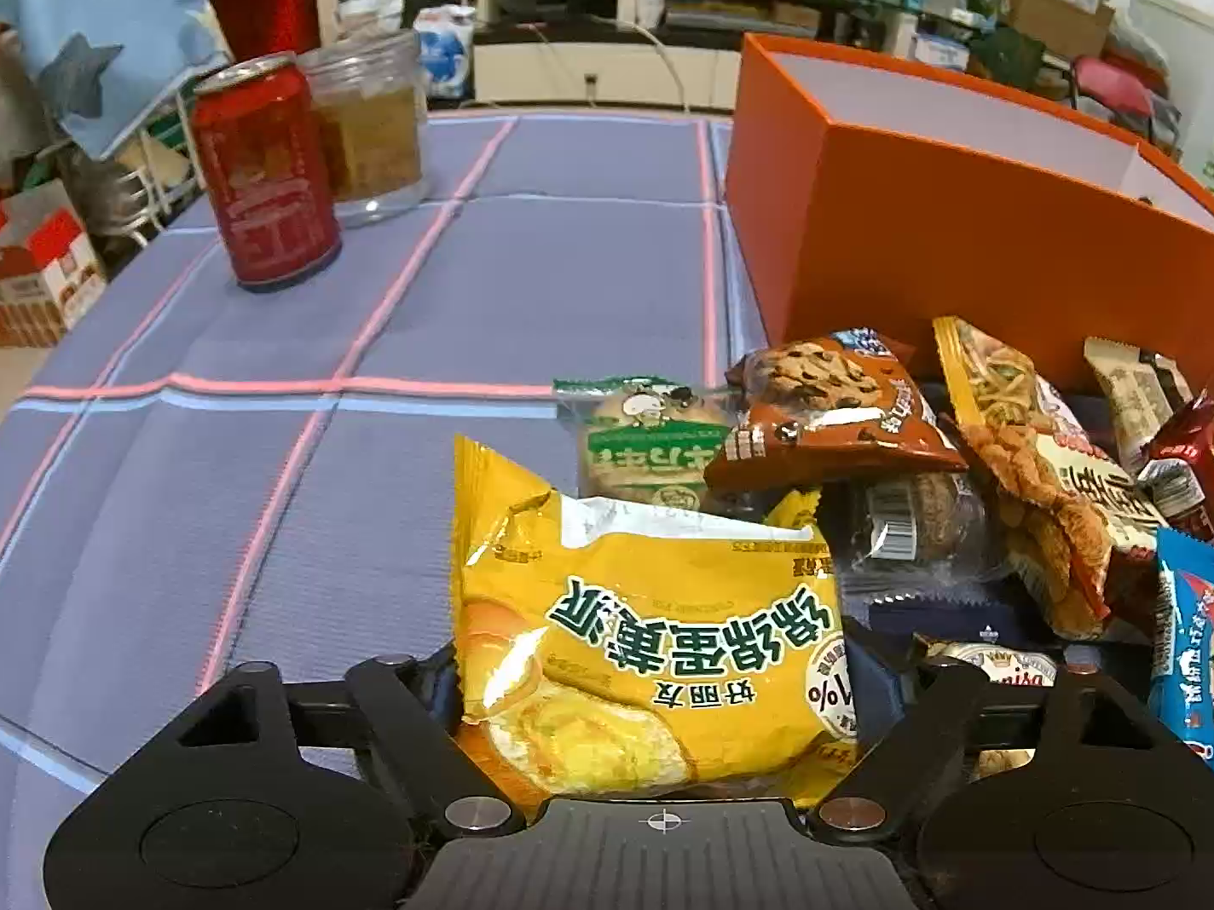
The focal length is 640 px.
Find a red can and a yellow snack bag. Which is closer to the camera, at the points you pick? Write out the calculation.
Red can: at (254, 123), depth ≈ 20.5 cm
Yellow snack bag: at (638, 647), depth ≈ 11.4 cm
Compare the depths: 11.4 < 20.5
Answer: yellow snack bag
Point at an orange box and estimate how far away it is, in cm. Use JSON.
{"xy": [893, 193], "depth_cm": 18.4}
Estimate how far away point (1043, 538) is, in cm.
15.1
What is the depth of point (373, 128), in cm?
27.4
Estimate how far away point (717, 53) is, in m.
1.205
